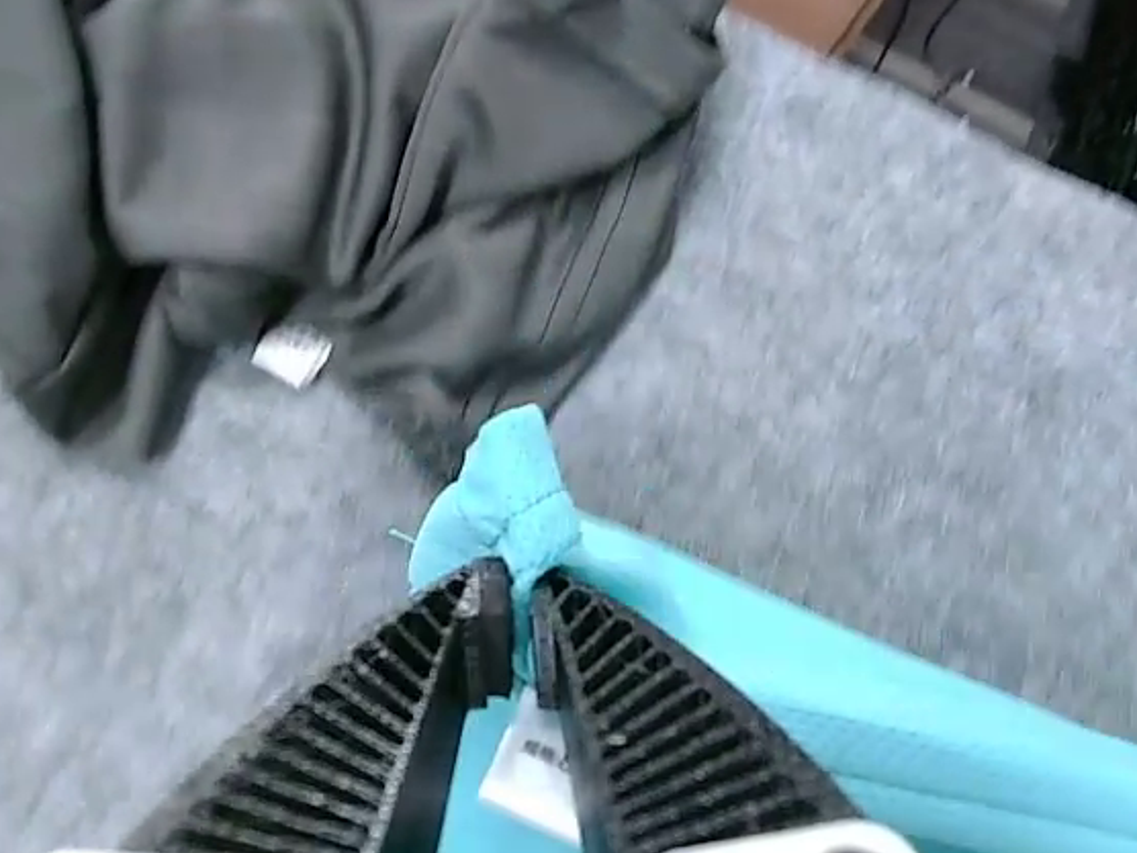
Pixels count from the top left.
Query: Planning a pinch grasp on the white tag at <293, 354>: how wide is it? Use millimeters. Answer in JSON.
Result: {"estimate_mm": 15}
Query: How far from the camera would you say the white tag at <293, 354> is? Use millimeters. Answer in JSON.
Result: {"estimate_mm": 214}
